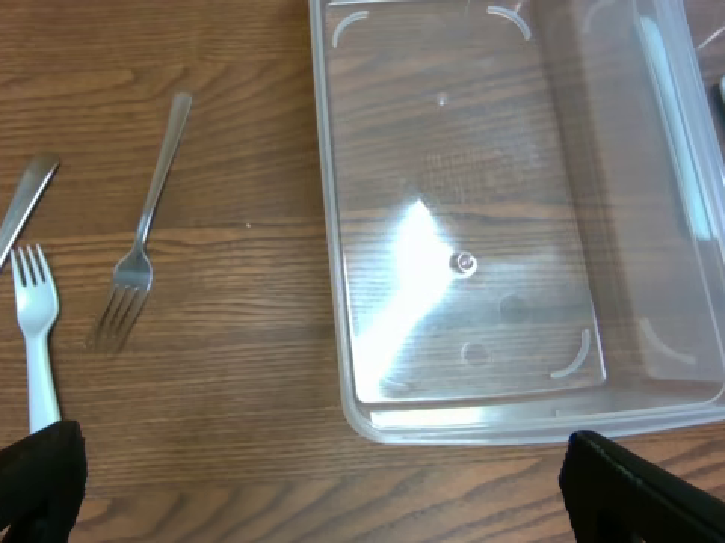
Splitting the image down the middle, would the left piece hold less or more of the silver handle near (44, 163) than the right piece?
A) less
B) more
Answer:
B)
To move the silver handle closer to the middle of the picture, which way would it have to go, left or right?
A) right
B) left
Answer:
A)
